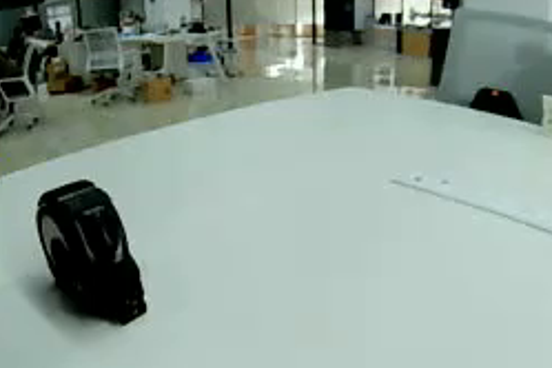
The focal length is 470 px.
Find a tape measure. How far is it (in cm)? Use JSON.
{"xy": [92, 251], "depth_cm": 31.2}
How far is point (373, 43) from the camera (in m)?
4.87
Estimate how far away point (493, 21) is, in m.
0.99
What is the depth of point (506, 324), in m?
0.29
